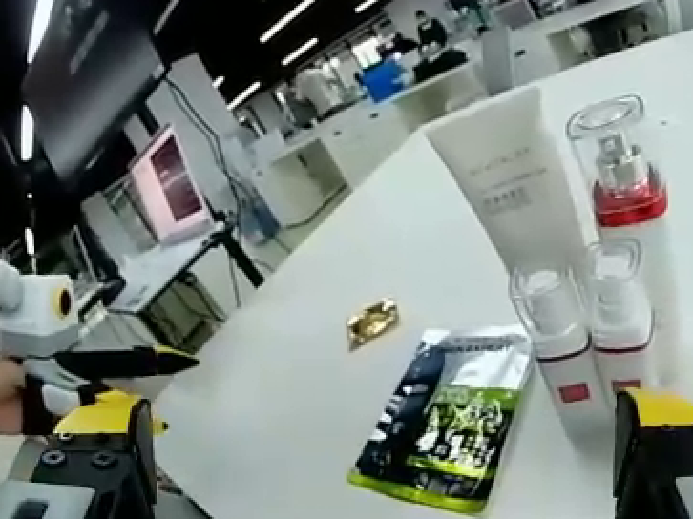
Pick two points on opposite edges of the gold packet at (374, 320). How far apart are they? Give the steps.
Physical size ≈ 6.4 cm
Edge pixels: (348, 333), (398, 309)
Apparent size = √((398 − 348)² + (333 − 309)²) = 55 px
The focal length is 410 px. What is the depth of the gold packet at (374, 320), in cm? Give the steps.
Depth = focal length × physical size / apparent size = 410 × 6.4 / 55 = 47.7 cm
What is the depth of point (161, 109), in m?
4.125
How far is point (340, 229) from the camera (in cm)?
80.1
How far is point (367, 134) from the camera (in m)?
2.985
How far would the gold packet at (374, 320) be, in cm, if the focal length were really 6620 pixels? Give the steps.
Depth = focal length × physical size / apparent size = 6620 × 6.4 / 55 = 770.3 cm
